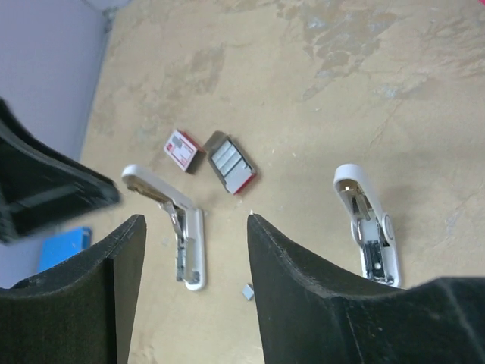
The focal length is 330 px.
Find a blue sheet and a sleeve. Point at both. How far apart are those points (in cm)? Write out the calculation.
Blue sheet: at (61, 246), depth ≈ 65.4 cm
Sleeve: at (181, 149), depth ≈ 47.2 cm
Offset across the image ≈ 30.3 cm
Depth offset = 65.4 − 47.2 = 18.2 cm
Total distance = √(offset across the image² + depth offset²) = √(30.3² + 18.2²) = 35.3 cm
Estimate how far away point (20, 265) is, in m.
0.73
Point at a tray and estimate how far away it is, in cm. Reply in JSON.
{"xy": [231, 165], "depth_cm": 41.2}
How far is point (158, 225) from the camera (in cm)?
49.3
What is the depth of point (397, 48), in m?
0.31
